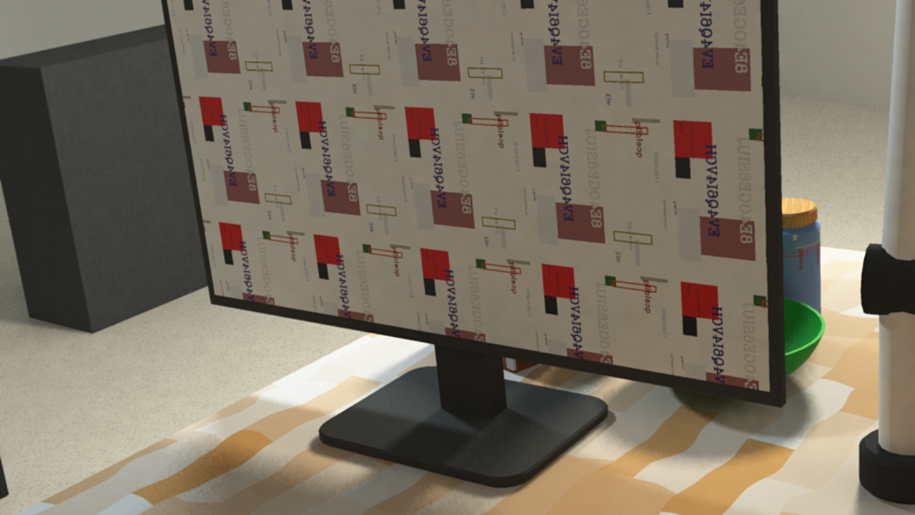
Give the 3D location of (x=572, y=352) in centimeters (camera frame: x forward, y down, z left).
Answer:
(105.5, 7.7, -9.3)

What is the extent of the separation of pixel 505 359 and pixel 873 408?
0.344m

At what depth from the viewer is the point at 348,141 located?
3.703 feet

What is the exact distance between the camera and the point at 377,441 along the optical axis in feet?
3.682

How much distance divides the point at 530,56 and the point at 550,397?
1.098 ft

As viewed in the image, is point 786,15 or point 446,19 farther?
point 786,15

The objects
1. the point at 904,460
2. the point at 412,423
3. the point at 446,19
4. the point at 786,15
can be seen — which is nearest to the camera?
the point at 904,460

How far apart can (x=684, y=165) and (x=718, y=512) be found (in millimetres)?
260

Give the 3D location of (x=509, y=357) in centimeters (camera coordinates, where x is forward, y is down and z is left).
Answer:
(109.7, 8.4, -4.4)

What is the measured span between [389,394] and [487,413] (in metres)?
0.115

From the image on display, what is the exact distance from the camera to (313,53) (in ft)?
3.678

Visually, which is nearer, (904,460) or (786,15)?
(904,460)

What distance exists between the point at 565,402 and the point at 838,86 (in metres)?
4.913

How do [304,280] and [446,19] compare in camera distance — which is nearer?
[446,19]

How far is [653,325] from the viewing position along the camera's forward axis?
1.002 meters

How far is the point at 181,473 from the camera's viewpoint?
3.685ft

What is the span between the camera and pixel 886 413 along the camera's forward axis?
0.959 meters

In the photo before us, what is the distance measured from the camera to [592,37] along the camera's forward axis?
37.61 inches

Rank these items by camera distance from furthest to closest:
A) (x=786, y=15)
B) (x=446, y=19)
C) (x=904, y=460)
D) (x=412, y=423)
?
(x=786, y=15), (x=412, y=423), (x=446, y=19), (x=904, y=460)

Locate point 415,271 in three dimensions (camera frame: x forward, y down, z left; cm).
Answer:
(112.9, 1.2, 3.6)

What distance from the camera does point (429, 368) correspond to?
4.156 ft

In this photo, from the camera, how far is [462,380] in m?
1.150

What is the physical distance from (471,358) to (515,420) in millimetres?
66
